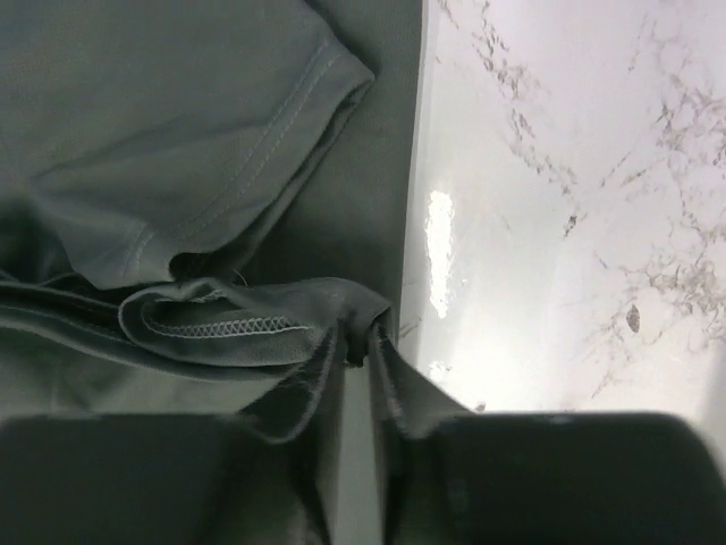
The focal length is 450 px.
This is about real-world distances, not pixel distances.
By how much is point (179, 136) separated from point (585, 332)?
0.19m

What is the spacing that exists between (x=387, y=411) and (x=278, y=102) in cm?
12.2

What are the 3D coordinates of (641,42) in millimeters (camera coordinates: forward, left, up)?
(159, -102, 84)

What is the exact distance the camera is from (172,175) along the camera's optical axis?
16.8 cm

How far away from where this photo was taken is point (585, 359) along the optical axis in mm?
205

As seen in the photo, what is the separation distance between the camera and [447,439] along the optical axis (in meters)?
0.04

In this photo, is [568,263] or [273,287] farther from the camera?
[568,263]

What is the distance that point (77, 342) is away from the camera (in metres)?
0.17

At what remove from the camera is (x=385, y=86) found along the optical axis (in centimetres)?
16.3

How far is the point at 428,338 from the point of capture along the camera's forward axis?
205 mm

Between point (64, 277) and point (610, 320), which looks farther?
point (610, 320)

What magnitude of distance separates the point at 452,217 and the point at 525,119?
46mm

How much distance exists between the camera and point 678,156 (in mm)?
172

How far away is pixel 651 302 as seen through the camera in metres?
0.19

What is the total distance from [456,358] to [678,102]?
5.31 inches

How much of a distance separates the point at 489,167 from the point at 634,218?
0.07m

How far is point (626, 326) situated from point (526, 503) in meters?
0.20

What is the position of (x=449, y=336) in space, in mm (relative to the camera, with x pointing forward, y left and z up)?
(204, -41, -29)

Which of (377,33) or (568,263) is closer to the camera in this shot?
(377,33)

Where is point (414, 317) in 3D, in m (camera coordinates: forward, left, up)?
(0.201, -0.024, -0.020)

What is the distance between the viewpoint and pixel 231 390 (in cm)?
19.3
